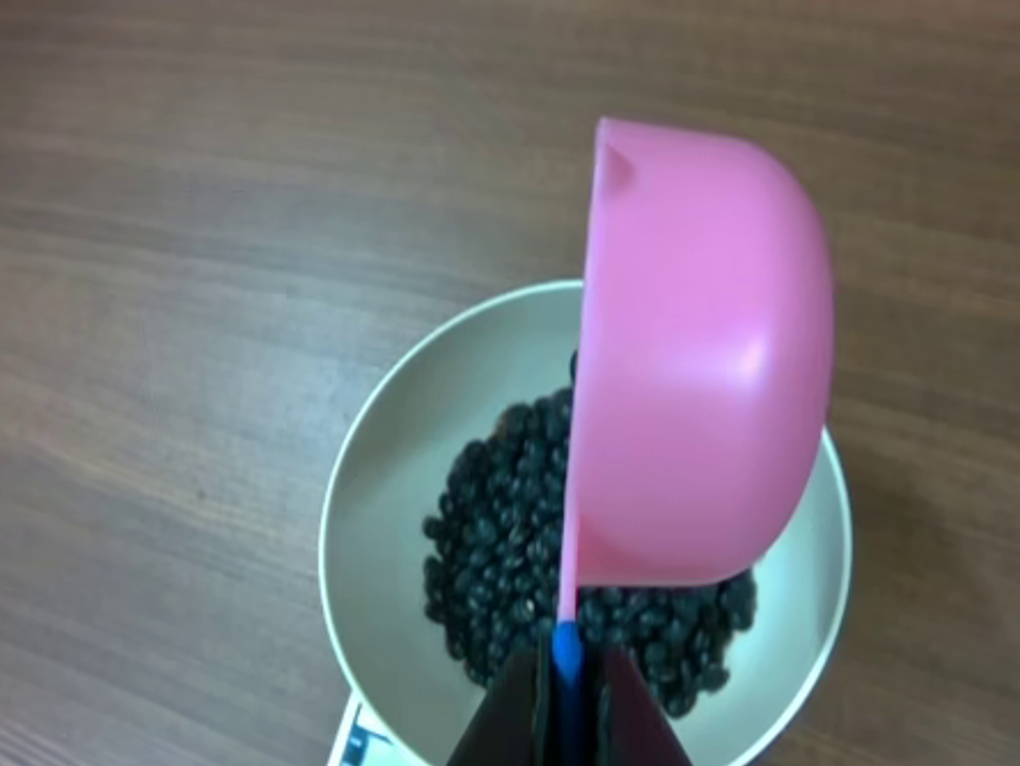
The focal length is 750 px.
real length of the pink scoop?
6.0 cm
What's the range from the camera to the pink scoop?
8.8 cm
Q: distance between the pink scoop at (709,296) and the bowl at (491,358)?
19.2 cm
